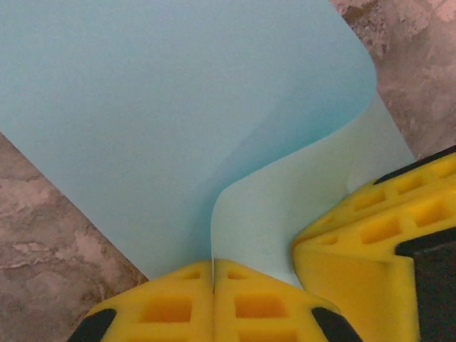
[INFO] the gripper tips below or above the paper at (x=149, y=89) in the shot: below
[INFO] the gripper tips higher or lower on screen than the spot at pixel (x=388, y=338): higher
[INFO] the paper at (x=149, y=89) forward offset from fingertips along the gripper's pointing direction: 15 millimeters
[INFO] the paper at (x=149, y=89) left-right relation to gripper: left
